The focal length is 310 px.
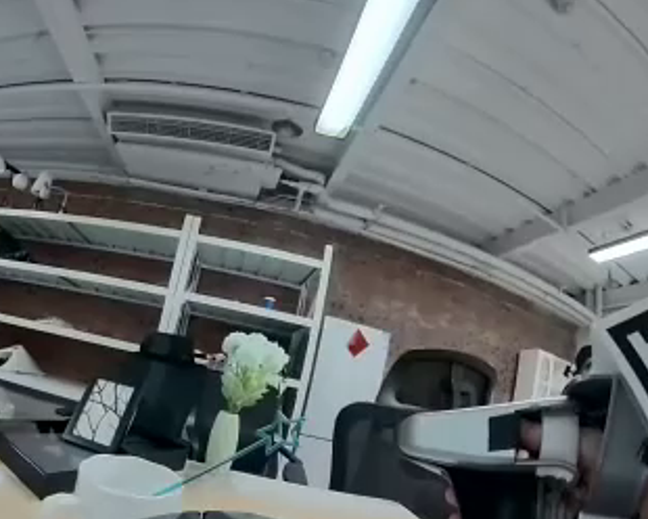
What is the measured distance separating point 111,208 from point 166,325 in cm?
153.1

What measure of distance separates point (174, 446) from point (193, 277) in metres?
2.228

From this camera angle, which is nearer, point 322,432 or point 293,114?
point 322,432

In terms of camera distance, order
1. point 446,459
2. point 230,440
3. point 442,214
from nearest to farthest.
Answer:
point 446,459, point 230,440, point 442,214

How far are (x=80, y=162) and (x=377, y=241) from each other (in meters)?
3.030

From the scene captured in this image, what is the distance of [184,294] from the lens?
1946 millimetres

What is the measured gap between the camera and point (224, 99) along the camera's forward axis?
2126mm

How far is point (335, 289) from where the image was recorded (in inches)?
118.07

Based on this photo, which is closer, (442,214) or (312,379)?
(312,379)

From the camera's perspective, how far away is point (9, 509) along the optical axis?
0.136m

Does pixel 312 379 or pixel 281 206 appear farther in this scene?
pixel 281 206

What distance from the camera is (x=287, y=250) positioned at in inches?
116.95

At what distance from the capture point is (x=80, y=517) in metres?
0.140

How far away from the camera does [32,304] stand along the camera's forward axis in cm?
197.0

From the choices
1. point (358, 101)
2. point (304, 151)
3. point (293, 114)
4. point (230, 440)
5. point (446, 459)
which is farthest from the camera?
point (304, 151)

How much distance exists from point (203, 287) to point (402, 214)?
212.5 centimetres

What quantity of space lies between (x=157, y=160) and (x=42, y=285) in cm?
151.5

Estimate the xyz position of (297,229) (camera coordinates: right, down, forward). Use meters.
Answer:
(-0.235, -0.283, 3.076)

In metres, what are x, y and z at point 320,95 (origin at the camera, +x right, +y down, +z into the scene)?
(0.031, -1.146, 2.307)

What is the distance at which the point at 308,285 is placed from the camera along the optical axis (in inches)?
108.74

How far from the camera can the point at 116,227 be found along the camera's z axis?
6.481 ft

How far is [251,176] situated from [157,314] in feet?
4.564

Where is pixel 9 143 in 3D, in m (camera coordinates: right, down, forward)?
(-3.046, -1.546, 2.334)
